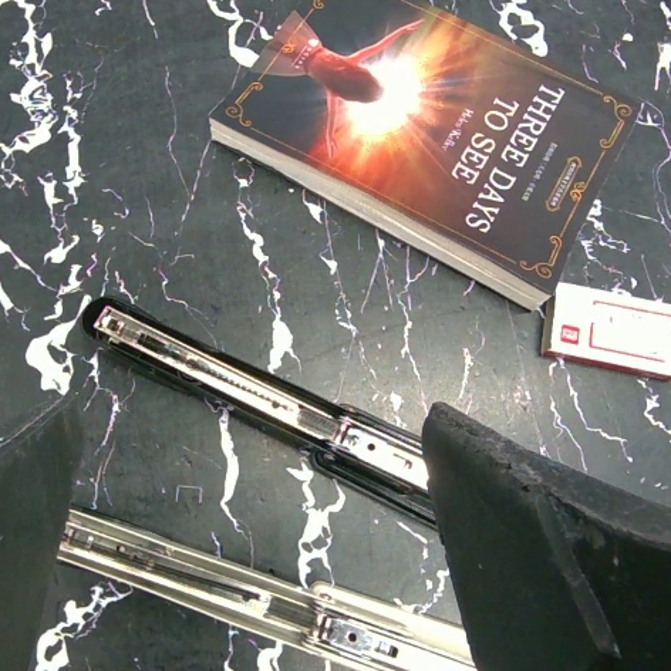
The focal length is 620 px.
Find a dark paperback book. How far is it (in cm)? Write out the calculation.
Location: (391, 105)
Edge pixels: (271, 39), (588, 209)
Size in pixels = sqrt((588 - 271)^2 + (209 - 39)^2) = 360 px
Physical size: about 20.7 cm
Depth = focal length * physical size / size in pixels = 620 * 20.7 / 360 = 35.6 cm
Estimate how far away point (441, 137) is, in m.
0.349
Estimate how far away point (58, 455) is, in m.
0.134
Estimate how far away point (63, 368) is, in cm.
33.5
